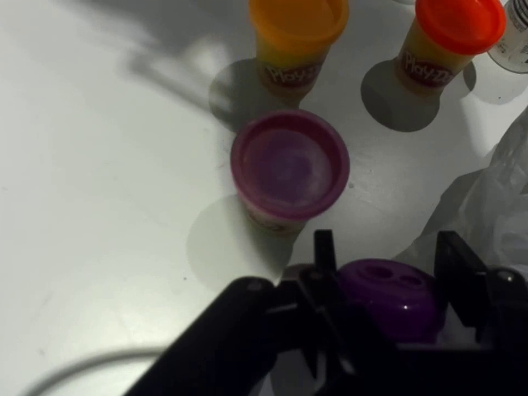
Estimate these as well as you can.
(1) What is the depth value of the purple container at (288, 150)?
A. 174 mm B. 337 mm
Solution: A.
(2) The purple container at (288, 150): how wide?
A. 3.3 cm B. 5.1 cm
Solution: B.
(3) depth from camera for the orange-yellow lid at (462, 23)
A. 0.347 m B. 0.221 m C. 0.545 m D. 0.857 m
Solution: B.
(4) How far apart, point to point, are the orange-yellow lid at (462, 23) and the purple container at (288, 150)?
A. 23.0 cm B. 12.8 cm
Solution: B.
